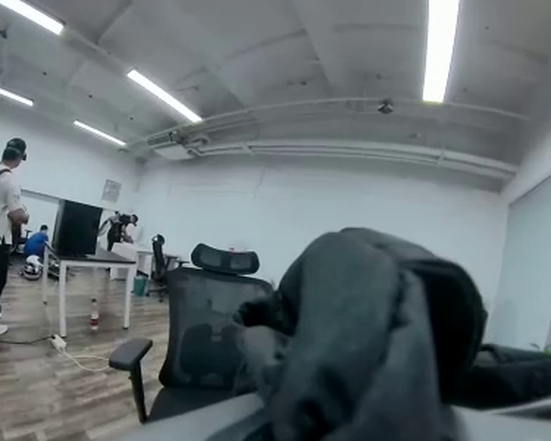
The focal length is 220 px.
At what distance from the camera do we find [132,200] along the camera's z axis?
6.144m

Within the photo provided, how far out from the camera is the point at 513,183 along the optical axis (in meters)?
1.860

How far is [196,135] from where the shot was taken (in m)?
4.565

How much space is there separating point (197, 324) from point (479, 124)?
3692mm

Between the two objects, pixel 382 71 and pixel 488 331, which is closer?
pixel 488 331

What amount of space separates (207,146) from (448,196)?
4.259 meters

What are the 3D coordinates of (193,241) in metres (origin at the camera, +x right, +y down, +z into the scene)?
(-1.686, 0.394, 4.534)

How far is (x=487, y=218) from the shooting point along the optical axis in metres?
2.245

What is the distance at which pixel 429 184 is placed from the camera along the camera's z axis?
2795mm

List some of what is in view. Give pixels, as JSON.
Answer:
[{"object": "bag", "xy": [357, 384]}]

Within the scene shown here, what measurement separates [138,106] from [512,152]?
639.5 cm

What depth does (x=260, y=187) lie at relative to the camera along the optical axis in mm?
4145

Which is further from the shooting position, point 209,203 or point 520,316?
point 209,203

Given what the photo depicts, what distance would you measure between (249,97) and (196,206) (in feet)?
7.734

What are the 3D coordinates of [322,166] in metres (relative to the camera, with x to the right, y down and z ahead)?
(0.760, -0.913, 3.700)

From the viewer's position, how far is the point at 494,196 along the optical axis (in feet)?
7.450

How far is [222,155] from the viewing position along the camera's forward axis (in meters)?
4.892

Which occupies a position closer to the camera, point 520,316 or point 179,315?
point 179,315
